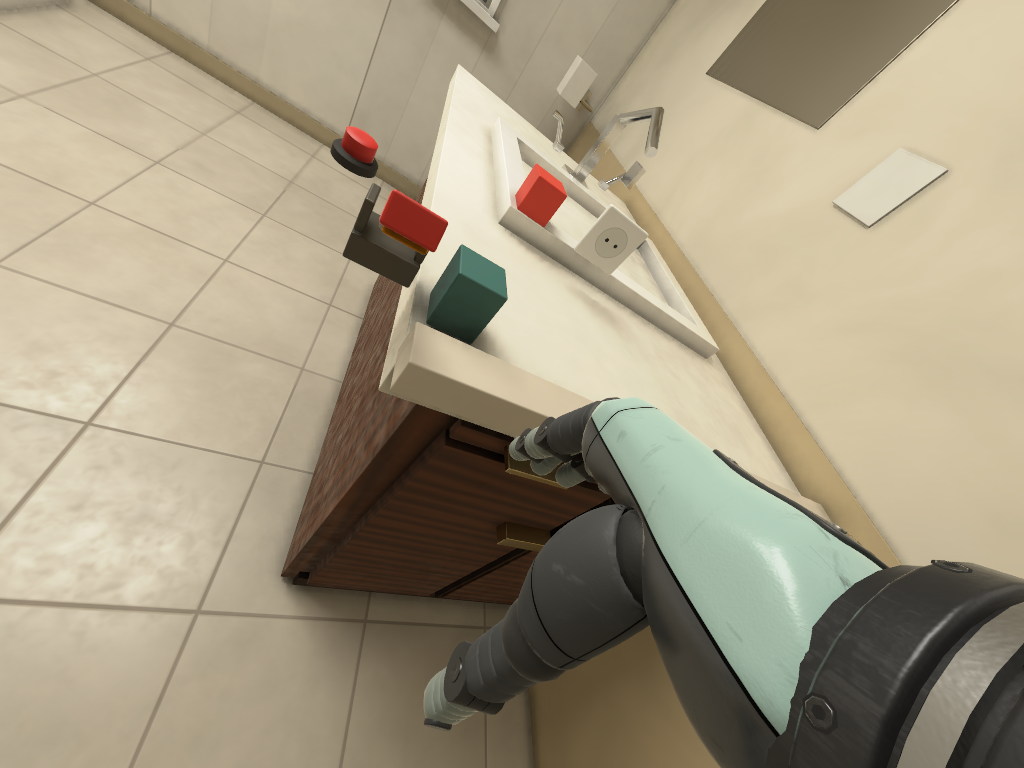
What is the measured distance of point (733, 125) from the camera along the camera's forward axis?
3.920ft

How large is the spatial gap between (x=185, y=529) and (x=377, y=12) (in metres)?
2.282

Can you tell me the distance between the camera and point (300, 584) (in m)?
0.898

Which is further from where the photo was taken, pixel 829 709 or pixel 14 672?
pixel 14 672

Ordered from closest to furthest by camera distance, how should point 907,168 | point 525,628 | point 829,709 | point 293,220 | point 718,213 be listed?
point 829,709
point 525,628
point 907,168
point 718,213
point 293,220

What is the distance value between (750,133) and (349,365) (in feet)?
4.802

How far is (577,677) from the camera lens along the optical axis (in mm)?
957

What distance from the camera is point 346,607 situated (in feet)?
3.066

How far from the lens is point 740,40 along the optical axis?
4.280 ft

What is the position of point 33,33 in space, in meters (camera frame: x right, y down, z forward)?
(-1.777, -1.302, 1.398)

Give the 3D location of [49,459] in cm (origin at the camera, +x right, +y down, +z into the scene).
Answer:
(-96.1, 15.7, 78.2)

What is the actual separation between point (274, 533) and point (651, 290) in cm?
112.1

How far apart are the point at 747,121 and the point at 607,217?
99.9 cm

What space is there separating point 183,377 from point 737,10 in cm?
222.2

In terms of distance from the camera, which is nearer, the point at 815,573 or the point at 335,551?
the point at 815,573

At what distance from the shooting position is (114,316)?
3.308 ft

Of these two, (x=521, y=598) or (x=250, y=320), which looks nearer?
(x=521, y=598)

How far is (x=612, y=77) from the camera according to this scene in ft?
6.601

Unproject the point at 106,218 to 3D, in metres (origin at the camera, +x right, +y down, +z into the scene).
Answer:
(-1.241, -0.506, 1.152)

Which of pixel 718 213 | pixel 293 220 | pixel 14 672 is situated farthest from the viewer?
pixel 293 220

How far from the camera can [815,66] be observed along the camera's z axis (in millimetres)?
1011

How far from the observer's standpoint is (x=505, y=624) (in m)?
0.113

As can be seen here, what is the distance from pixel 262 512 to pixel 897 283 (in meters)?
1.458
